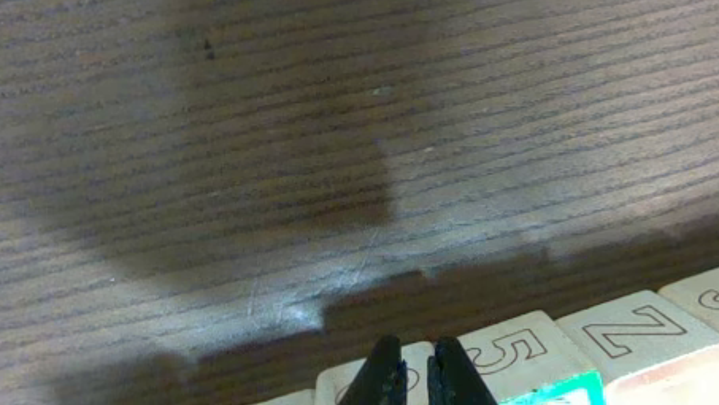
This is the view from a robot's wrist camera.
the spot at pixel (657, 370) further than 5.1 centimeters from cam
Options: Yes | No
Yes
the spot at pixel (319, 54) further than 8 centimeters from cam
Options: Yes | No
Yes
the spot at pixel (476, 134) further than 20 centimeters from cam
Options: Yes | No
No
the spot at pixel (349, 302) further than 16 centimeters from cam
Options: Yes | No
No
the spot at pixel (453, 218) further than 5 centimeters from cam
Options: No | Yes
Yes
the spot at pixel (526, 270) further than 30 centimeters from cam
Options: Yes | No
No
